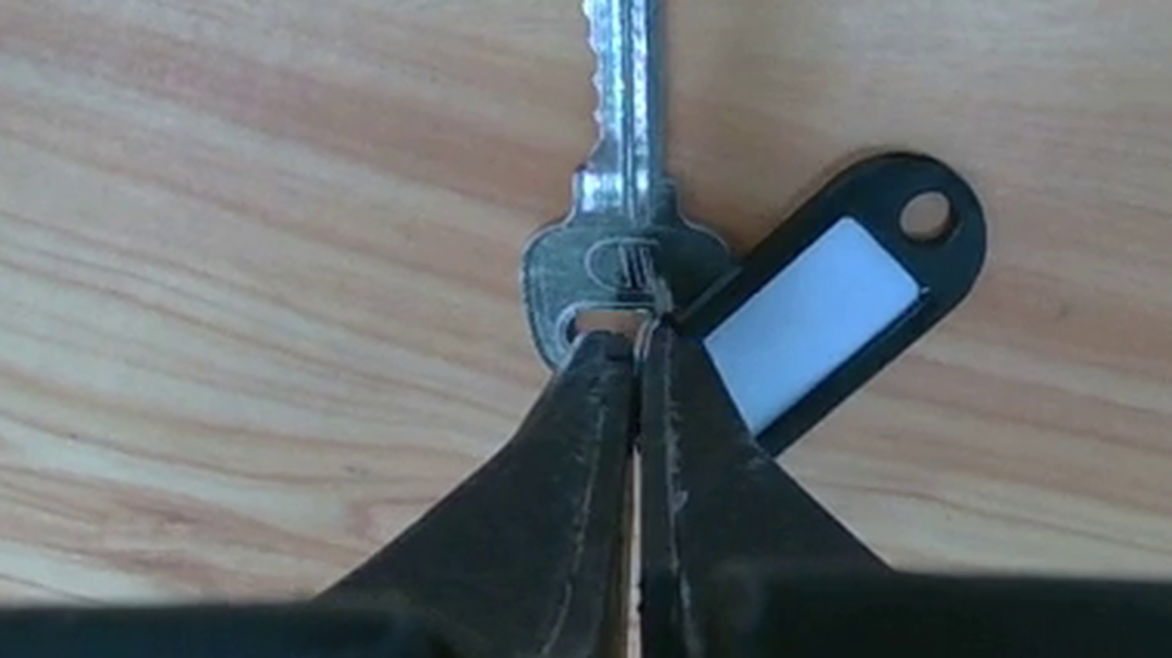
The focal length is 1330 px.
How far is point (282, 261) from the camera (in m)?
0.157
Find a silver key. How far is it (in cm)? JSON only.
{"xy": [620, 128], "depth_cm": 14.8}
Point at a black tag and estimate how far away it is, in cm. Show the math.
Position in the image: (836, 295)
Edges: (786, 221), (897, 354)
Size in pixels = √((897 − 786)² + (354 − 221)²) = 173 px
True size ≈ 2.1 cm
Distance = focal length × true size ÷ size in pixels = 1330 × 2.1 ÷ 173 = 16.1 cm
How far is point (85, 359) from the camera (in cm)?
16.2
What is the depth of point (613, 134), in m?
0.148
